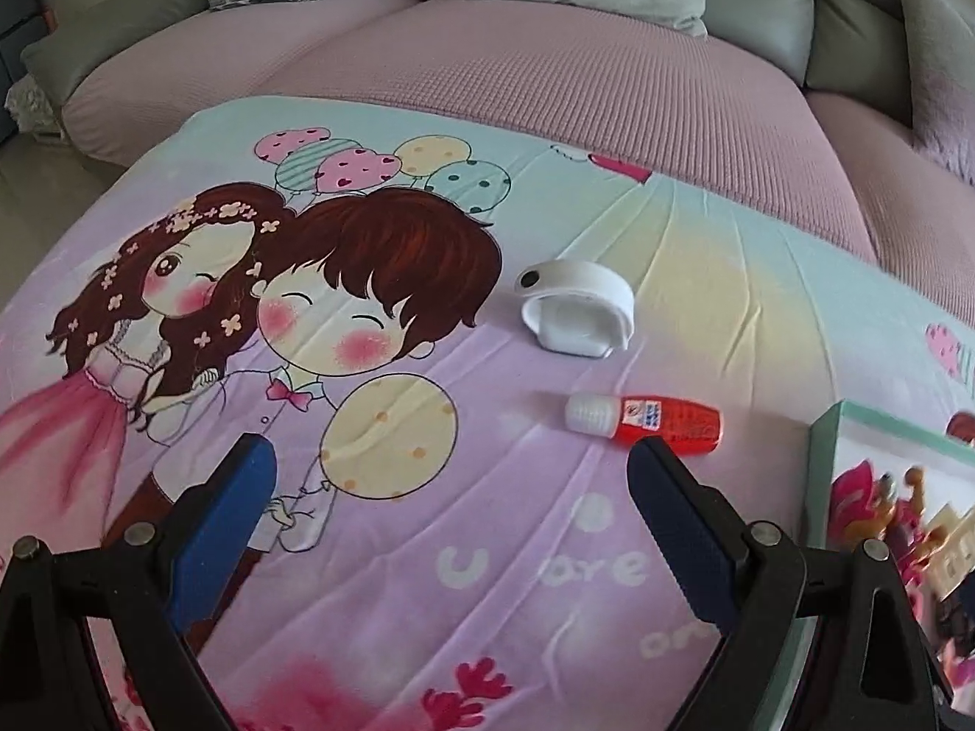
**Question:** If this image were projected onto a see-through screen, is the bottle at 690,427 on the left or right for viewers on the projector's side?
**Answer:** right

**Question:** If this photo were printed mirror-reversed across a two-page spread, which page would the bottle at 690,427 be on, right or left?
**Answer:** left

